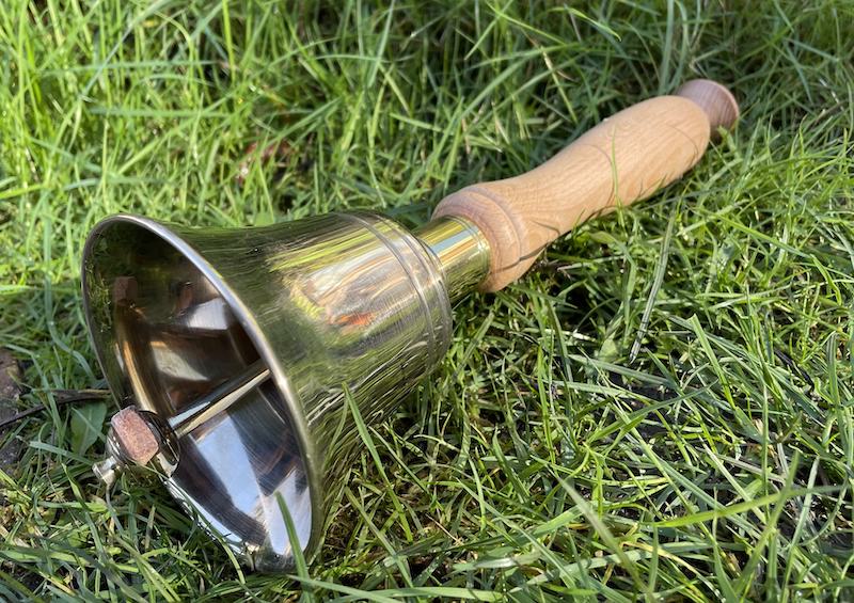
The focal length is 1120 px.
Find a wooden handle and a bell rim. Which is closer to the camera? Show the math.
Wooden handle: at (591, 176), depth ~ 41.0 cm
Bell rim: at (259, 348), depth ~ 30.7 cm
Comparison: 30.7 < 41.0
Closer to the camera: bell rim
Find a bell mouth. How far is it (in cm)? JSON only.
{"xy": [188, 366], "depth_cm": 39.4}
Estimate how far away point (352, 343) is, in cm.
33.4
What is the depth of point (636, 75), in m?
0.49
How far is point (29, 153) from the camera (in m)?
0.49
